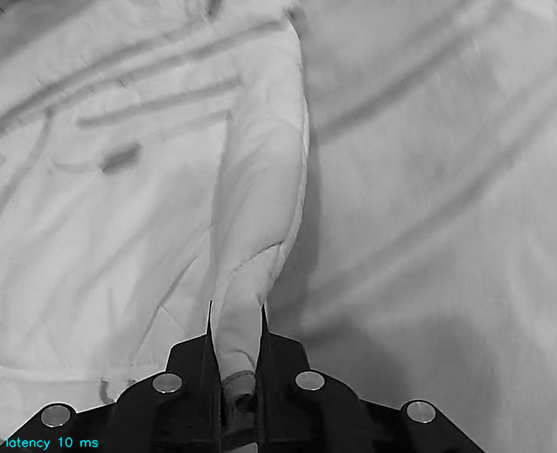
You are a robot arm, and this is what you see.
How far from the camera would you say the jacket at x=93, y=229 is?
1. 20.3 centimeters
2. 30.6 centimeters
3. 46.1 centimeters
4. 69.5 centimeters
1. 20.3 centimeters
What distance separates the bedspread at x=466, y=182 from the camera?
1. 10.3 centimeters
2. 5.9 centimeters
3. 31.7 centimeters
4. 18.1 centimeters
4. 18.1 centimeters
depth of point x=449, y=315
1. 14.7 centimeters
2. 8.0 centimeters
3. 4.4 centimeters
1. 14.7 centimeters
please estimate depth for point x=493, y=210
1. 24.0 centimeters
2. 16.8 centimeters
2. 16.8 centimeters
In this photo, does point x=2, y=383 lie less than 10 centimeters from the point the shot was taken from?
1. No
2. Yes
1. No
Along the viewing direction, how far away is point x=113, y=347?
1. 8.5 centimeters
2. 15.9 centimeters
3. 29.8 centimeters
2. 15.9 centimeters
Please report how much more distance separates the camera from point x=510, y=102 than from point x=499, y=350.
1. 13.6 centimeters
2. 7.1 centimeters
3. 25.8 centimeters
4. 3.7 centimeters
2. 7.1 centimeters
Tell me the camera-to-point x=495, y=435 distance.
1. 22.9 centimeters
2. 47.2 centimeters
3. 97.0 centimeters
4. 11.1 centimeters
4. 11.1 centimeters
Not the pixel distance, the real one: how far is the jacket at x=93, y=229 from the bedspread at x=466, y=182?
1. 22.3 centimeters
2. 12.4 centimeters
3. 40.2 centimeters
1. 22.3 centimeters
